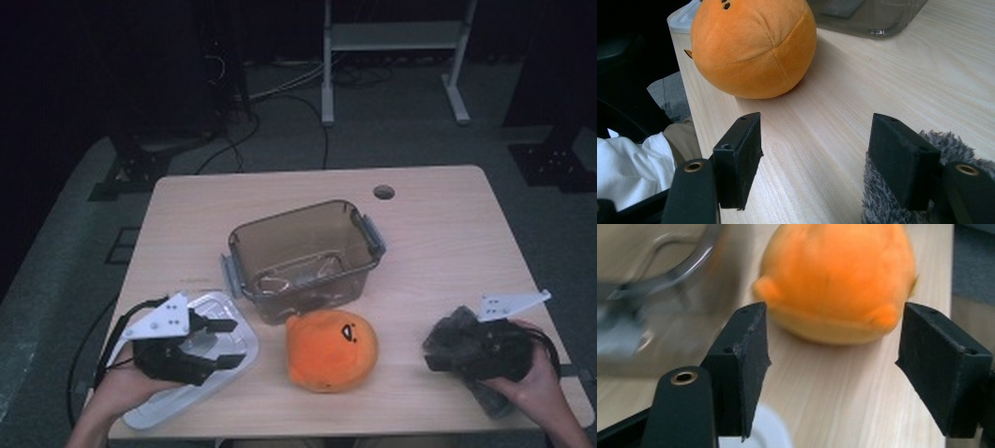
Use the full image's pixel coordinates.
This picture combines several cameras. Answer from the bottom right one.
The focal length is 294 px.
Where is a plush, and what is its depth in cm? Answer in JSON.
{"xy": [836, 267], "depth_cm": 19.9}
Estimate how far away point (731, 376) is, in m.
0.072
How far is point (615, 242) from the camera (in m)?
0.357
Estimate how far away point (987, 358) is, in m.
0.070
